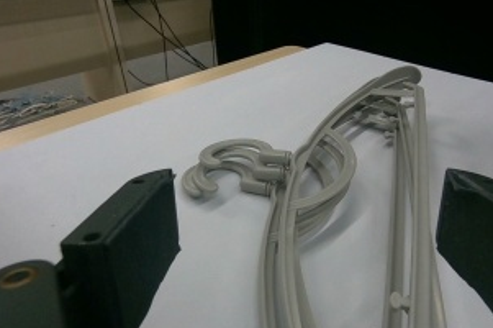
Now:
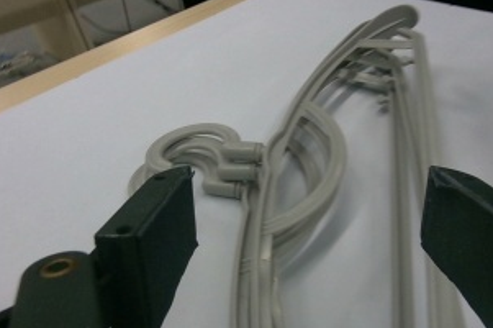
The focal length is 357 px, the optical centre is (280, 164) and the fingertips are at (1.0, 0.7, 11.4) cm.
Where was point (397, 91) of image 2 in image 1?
[400, 128]
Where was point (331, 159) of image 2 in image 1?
[344, 168]
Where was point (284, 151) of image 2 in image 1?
[305, 165]
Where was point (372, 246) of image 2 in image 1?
[373, 236]
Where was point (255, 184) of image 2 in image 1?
[283, 184]
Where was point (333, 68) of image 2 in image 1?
[350, 106]
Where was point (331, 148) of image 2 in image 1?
[344, 161]
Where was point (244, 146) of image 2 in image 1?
[276, 153]
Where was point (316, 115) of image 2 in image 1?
[335, 138]
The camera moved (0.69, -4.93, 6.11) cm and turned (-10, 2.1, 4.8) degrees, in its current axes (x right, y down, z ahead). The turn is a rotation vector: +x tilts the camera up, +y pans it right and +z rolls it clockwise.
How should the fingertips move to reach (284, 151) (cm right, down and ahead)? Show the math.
Same point in image 1: (305, 165)
Lens distortion: small
With the camera's turn undone = (305, 165) rotated by (10, -2.1, -4.8) degrees = (290, 101)
Parallax in y = 101 - 151 = -50 px
Pixels from centre = 101 - 164 = -63 px
Depth = (focal length · move down - pixels from centre · move ahead) / parallax = (357 · (-4.93) - (-63) · 6.11) / (-50) = (-1760.01 - (-384.93)) / (-50) = -1375.08 / (-50) = 27.5 cm
Right of the camera = (x - centre x) · depth / focal length = (284 - 280) · 27.5 / 357 = 0.3 cm
Down from the camera = (y - centre y) · depth / focal length = (151 - 164) · 27.5 / 357 = -1.0 cm
Offset = (right, down, depth) - fingertips = (0.3, -1.0, 27.5) - (1.0, 0.7, 11.4) = (-0.7, -1.7, 16.1) cm
Between the fingers? no
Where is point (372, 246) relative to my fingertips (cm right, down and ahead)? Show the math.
Same point in image 1: (373, 236)
Lens distortion: small
With the camera's turn undone = (373, 236) rotated by (10, -2.1, -4.8) degrees = (361, 165)
Parallax in y = 165 - 246 = -81 px
Pixels from centre = 165 - 164 = 1 px
Depth = (focal length · move down - pixels from centre · move ahead) / parallax = (357 · (-4.93) - 1 · 6.11) / (-81) = (-1760.01 - 6.11) / (-81) = -1766.12 / (-81) = 21.8 cm
Right of the camera = (x - centre x) · depth / focal length = (372 - 280) · 21.8 / 357 = 5.6 cm
Down from the camera = (y - centre y) · depth / focal length = (246 - 164) · 21.8 / 357 = 5.0 cm
Offset = (right, down, depth) - fingertips = (5.6, 5.0, 21.8) - (1.0, 0.7, 11.4) = (4.6, 4.3, 10.4) cm
Between the fingers? no
